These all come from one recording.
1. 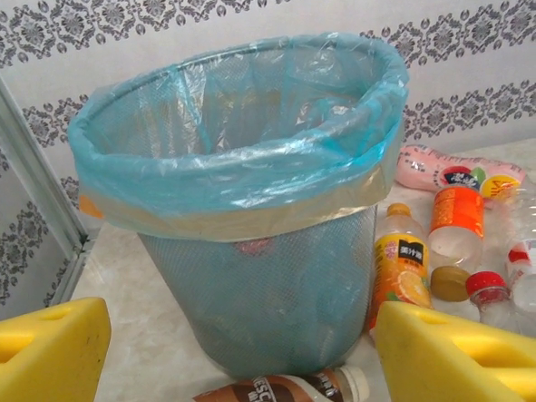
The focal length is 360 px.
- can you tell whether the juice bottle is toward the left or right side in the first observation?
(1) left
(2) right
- 2
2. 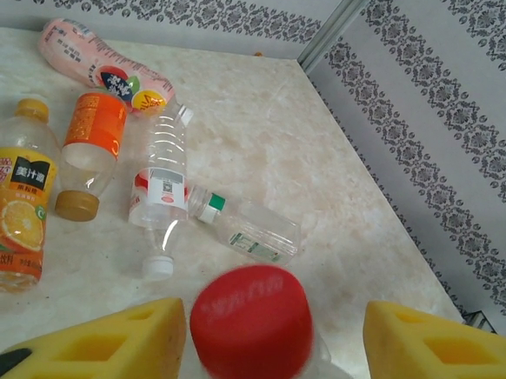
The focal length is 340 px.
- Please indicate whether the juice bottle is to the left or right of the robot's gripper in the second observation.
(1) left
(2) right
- 1
